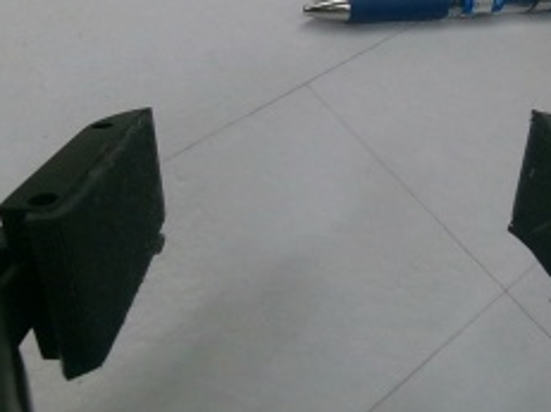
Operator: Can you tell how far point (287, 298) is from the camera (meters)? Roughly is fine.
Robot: 0.14 m
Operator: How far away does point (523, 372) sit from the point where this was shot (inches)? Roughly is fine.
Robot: 5 in
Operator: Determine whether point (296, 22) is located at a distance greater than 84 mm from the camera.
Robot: yes
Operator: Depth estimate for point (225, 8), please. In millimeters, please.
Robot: 194 mm
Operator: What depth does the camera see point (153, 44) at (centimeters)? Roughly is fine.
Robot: 18 cm
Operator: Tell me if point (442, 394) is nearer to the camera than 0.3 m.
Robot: yes
